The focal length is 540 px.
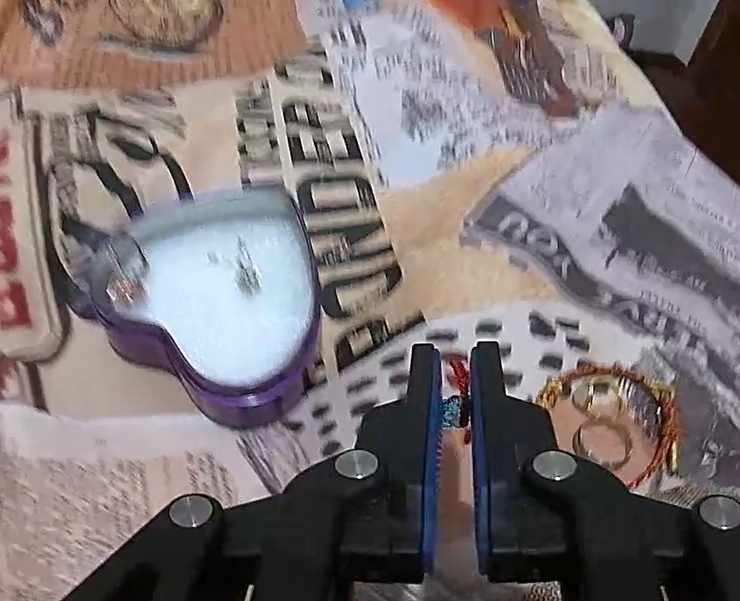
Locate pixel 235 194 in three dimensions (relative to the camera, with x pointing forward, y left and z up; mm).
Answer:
(239, 63, 47)

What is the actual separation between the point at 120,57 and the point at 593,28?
0.578 meters

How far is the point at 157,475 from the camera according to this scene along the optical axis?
0.185 m

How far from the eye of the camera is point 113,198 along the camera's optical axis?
0.249m

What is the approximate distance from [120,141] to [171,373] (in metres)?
0.156

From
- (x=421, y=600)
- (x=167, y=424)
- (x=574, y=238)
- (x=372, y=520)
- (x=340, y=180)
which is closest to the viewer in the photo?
(x=372, y=520)

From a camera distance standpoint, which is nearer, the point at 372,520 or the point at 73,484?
the point at 372,520

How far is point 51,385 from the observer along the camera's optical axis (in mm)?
196

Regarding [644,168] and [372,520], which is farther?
[644,168]

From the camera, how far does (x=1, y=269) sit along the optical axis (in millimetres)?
215

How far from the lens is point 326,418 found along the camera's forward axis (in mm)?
201

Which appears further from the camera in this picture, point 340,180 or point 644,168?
point 644,168

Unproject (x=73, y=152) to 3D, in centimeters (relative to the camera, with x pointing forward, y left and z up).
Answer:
(26.7, 17.4, 7.7)

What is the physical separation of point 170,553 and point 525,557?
4.9cm

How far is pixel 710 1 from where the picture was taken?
1603mm

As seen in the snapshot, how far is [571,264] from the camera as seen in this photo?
24.1cm

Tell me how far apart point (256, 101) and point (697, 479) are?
30.2 centimetres

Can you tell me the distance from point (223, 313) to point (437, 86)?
0.236m

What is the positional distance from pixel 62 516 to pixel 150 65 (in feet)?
1.305

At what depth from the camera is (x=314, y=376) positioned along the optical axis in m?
0.224

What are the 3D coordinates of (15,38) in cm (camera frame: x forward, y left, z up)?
(36.0, 32.9, 21.0)

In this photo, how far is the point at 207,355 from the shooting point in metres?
0.194

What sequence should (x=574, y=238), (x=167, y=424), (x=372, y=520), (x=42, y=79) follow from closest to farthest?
(x=372, y=520)
(x=167, y=424)
(x=574, y=238)
(x=42, y=79)
